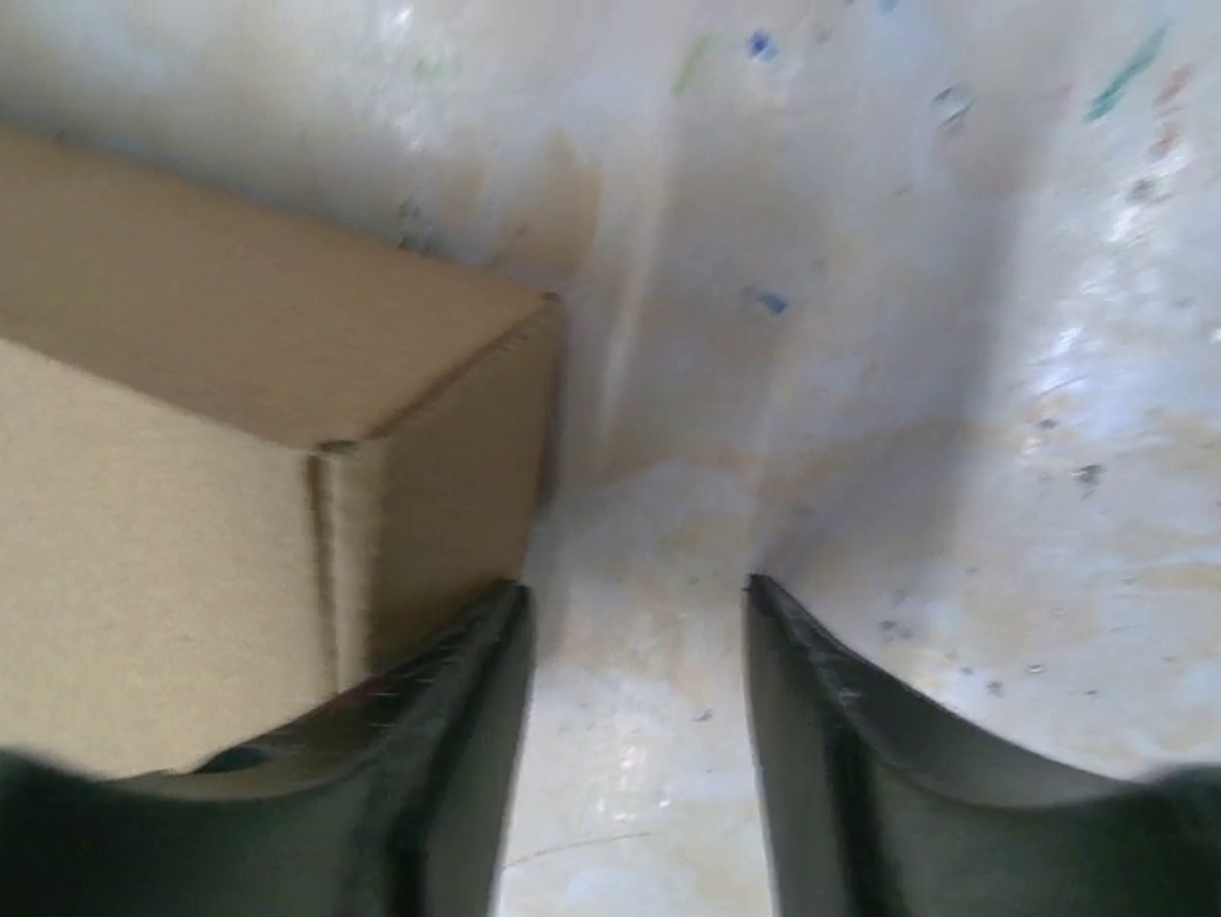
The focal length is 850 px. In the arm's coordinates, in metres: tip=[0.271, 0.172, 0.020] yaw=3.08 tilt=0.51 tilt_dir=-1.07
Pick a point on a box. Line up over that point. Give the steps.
Box: pixel (187, 407)
Going straight down, the gripper lands at: (647, 573)
Gap right in the image: about -0.035 m
Gap up in the image: about 0.049 m
Image right, in the arm's axes = (cos(yaw), sin(yaw)) = (cos(3.08), sin(3.08)) = (-0.998, 0.062)
Image up, in the arm's axes = (-sin(yaw), cos(yaw)) = (-0.062, -0.998)
Move = gap right * image right + gap up * image up = -0.035 * (-0.998, 0.062) + 0.049 * (-0.062, -0.998) = (0.032, -0.051) m
New position = tip + move = (0.271, 0.172) + (0.032, -0.051) = (0.303, 0.121) m
Distance to move = sqrt(0.032^2 + (-0.051)^2) = 0.060 m
Lined up already (within 0.02 m)? 0.060 >= 0.02, so no
